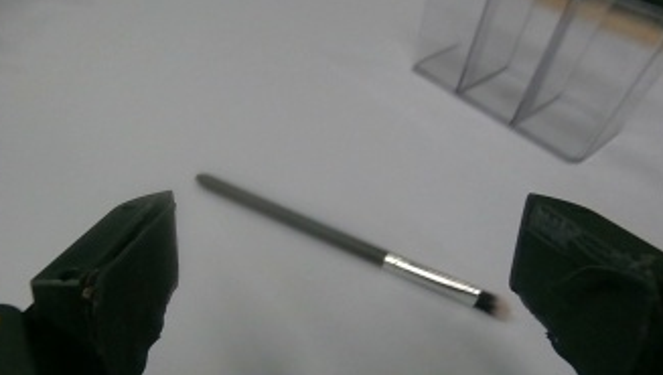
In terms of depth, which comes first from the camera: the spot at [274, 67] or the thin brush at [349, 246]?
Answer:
the thin brush at [349, 246]
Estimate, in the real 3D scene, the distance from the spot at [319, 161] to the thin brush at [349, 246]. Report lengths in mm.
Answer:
59 mm
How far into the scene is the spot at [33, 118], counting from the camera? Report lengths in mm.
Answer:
247 mm
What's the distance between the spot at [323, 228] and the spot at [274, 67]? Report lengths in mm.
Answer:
145 mm
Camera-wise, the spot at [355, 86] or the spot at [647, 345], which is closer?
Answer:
the spot at [647, 345]
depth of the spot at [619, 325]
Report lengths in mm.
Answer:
71 mm
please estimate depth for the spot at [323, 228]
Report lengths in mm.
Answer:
207 mm
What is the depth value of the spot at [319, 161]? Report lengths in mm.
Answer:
241 mm
